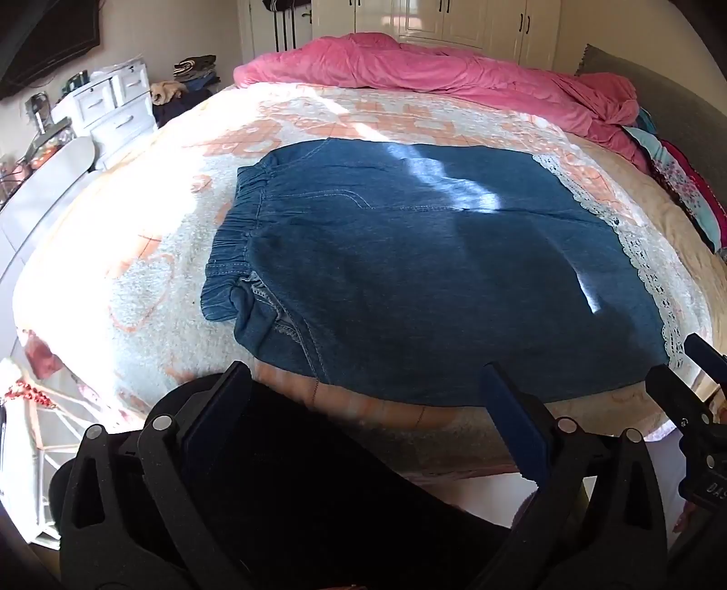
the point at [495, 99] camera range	0.648 meters
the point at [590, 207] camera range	0.306 meters
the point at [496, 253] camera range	0.221 meters
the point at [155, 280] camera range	0.211 meters
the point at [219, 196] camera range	0.286 meters
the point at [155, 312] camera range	0.193 meters
